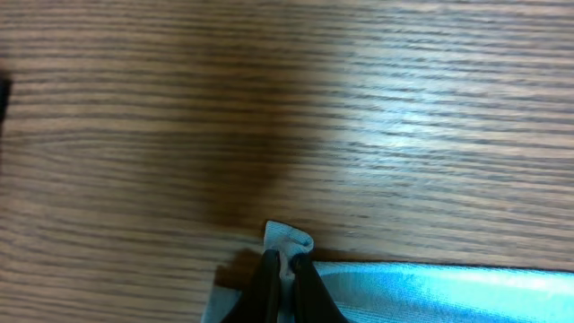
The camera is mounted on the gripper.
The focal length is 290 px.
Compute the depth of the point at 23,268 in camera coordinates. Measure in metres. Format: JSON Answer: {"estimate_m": 0.112}
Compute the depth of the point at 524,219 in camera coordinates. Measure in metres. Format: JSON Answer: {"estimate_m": 0.095}
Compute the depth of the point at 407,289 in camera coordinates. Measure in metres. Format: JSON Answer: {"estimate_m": 0.100}
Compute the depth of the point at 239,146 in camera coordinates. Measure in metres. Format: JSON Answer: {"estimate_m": 0.097}
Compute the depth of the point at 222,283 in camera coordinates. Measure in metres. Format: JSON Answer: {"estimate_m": 0.107}
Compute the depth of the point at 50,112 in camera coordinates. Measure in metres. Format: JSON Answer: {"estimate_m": 0.100}
